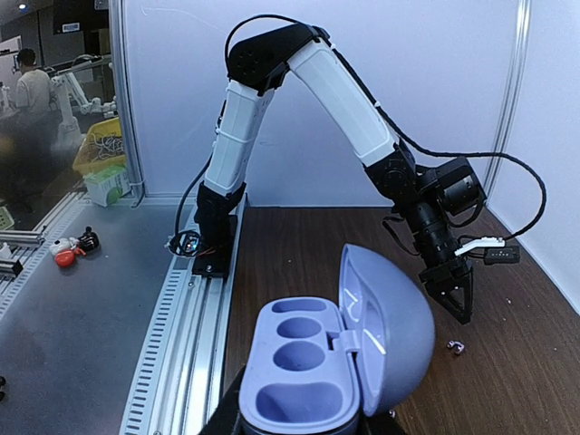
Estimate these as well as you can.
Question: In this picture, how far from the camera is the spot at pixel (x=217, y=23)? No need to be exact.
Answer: 56cm

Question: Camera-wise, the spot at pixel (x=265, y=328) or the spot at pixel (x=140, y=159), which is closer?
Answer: the spot at pixel (x=265, y=328)

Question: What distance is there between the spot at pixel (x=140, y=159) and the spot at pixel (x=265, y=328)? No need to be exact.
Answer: 77cm

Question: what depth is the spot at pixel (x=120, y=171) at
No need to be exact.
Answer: 74cm

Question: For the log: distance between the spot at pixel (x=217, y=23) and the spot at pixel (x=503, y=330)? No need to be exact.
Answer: 83cm

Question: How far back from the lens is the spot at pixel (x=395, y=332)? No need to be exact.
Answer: 6cm

